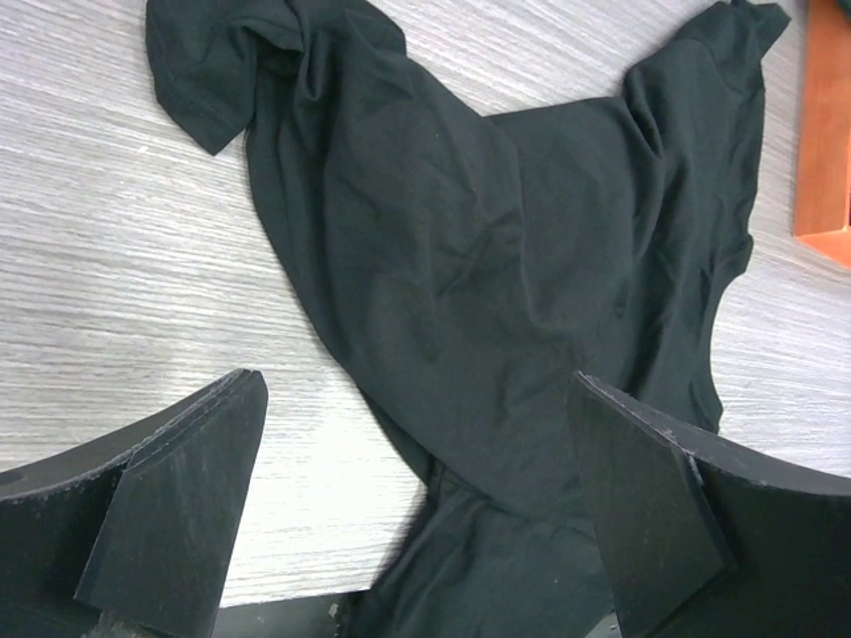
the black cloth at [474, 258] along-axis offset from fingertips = 13.4cm
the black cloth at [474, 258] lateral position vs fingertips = 3.1cm right
